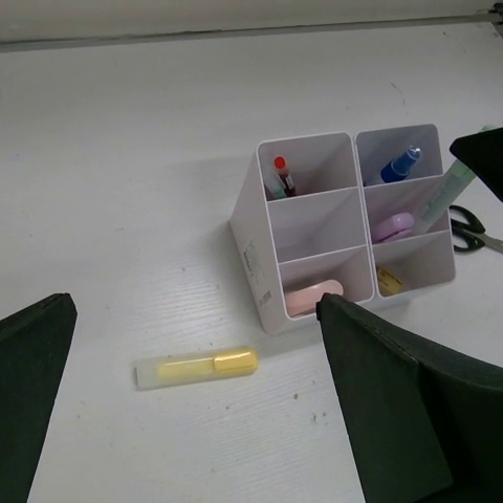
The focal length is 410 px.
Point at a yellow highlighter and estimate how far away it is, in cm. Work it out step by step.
Position in the image: (196, 367)
Edges: (137, 376), (257, 358)
Apparent size = sqrt((257 - 137)**2 + (376 - 358)**2) = 121 px
Physical size ~ 11.7 cm
Depth = focal length * physical size / apparent size = 410 * 11.7 / 121 = 39.6 cm
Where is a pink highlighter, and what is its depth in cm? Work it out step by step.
Position in the image: (396, 225)
Edges: (371, 235), (414, 221)
Apparent size = sqrt((414 - 371)**2 + (235 - 221)**2) = 45 px
Physical size ~ 3.9 cm
Depth = focal length * physical size / apparent size = 410 * 3.9 / 45 = 35.5 cm
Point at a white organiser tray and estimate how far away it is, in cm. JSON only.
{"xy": [299, 241], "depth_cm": 46.4}
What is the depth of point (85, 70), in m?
0.523
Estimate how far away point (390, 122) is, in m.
0.574
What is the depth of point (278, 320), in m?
0.384
